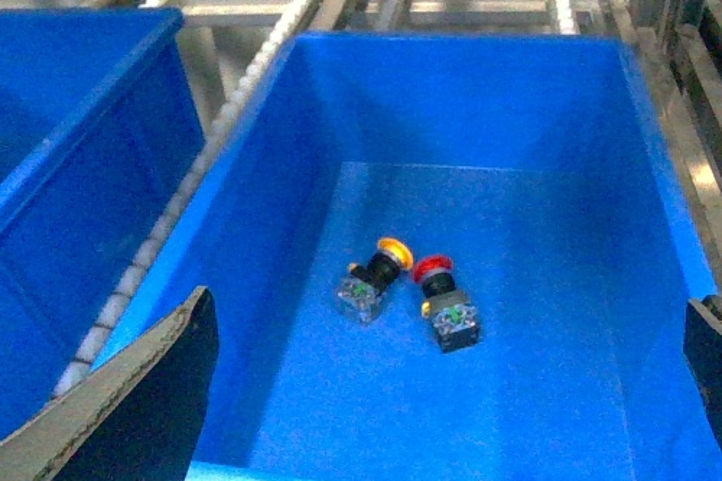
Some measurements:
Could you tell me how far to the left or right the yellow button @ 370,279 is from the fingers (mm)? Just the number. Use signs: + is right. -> -36
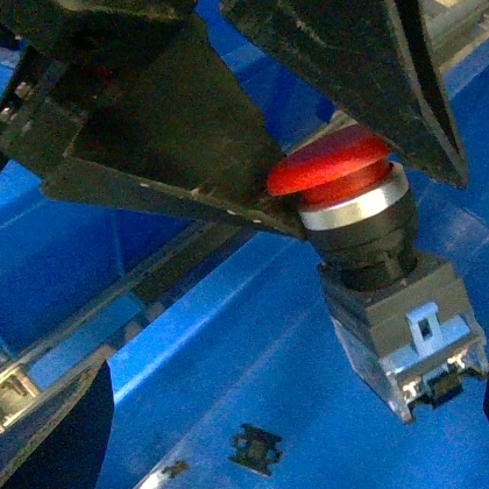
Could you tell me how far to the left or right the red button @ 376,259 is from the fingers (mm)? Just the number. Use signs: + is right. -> 21
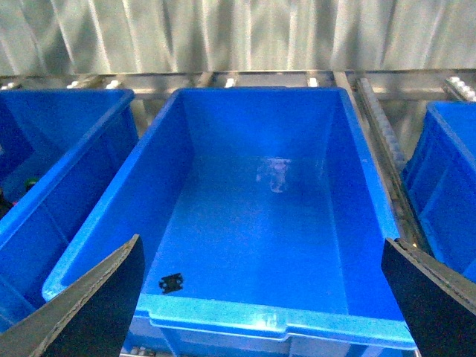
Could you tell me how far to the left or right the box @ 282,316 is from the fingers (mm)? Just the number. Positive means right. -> 29
